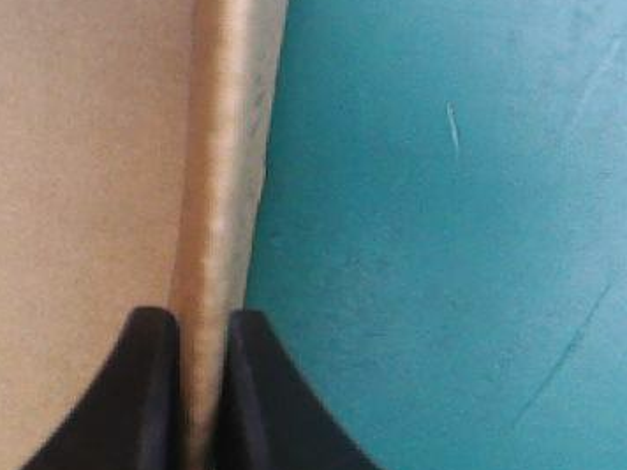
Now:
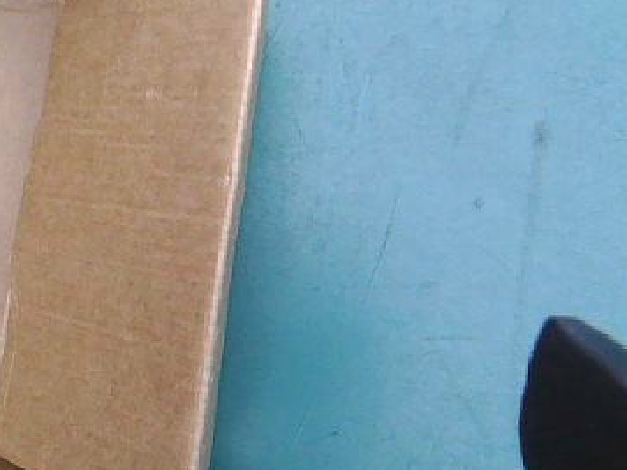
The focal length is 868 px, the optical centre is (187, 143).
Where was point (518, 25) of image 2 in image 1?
out of view
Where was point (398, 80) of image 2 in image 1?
out of view
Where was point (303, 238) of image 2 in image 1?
[407, 320]
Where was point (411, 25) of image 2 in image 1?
out of view
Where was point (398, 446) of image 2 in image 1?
out of view
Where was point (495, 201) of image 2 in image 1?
out of view
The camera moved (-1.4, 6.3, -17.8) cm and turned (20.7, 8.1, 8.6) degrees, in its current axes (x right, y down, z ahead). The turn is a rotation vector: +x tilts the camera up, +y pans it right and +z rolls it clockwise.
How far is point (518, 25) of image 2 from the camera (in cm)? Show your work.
Match in image 1: out of view, so can't triangulate
Estimated depth ~ 36.0 cm
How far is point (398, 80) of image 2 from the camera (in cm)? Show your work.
Match in image 1: out of view, so can't triangulate
Estimated depth ~ 36.1 cm
